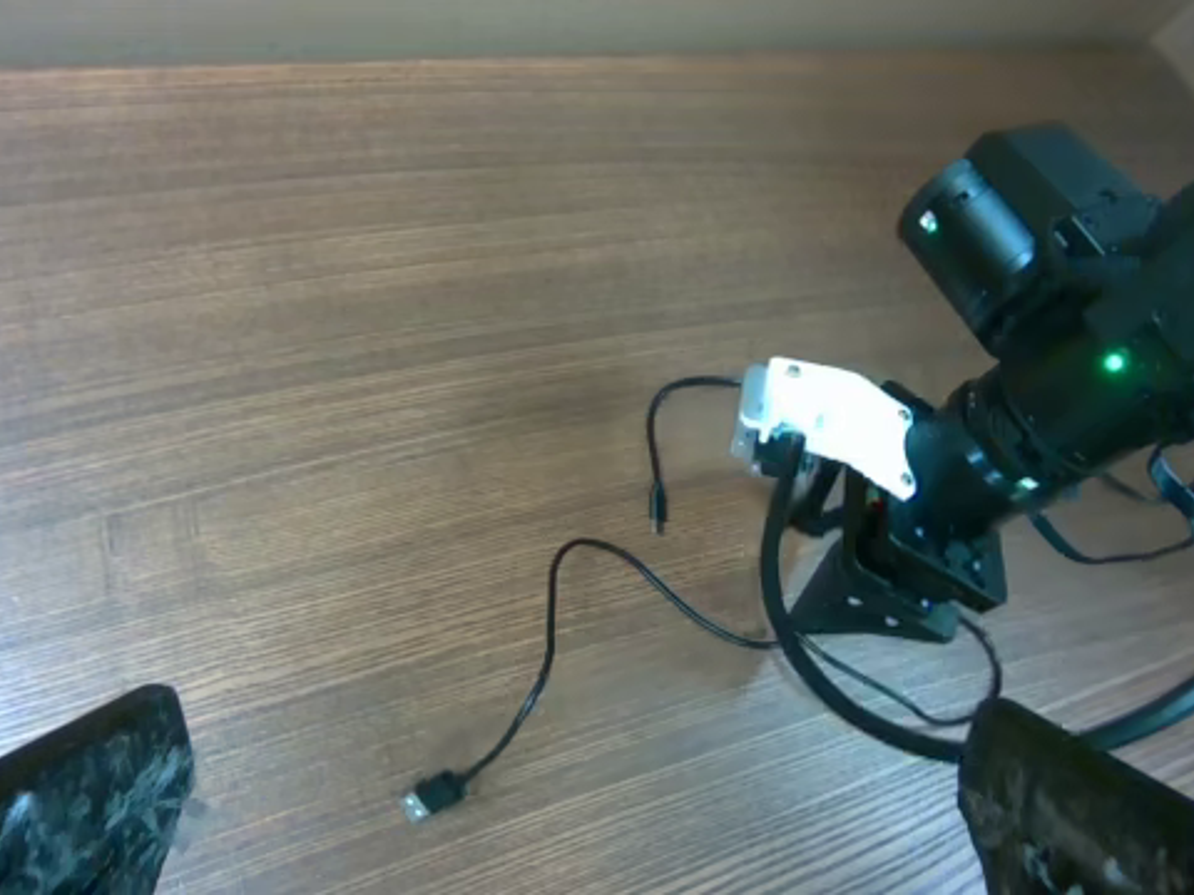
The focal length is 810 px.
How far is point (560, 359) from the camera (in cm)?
46.8
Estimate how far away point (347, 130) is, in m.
0.50
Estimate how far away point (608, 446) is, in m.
0.45
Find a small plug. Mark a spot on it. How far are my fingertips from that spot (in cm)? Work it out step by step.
Where the fingertips would meet: pixel (578, 734), depth ≈ 9.5 cm
Small plug: pixel (439, 791), depth ≈ 35.0 cm
Ahead = object depth - fingertip depth = 35.0 - 9.5 = 25.5 cm
Right of the fingertips ≈ -6.3 cm
Down from the fingertips ≈ 11.6 cm
Straight-line distance = sqrt(ahead^2 + right^2 + down^2) = sqrt(25.5^2 + (-6.3)^2 + 11.6^2) = 28.7 cm
